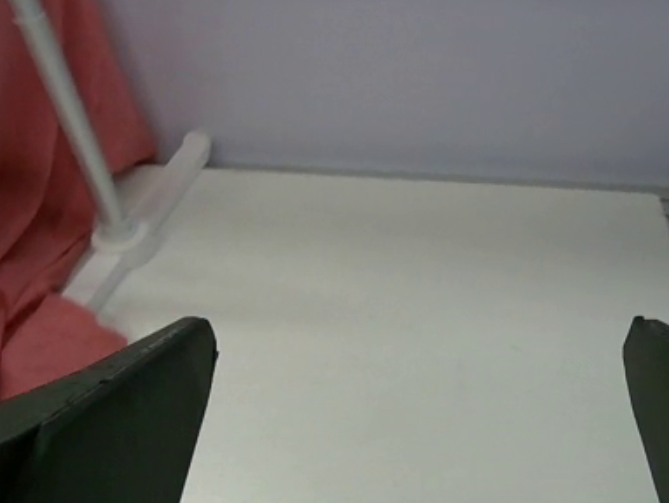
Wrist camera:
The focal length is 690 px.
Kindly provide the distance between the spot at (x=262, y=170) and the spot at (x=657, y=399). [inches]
roughly 29.4 inches
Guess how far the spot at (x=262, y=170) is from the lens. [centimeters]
roughly 84.4 centimeters
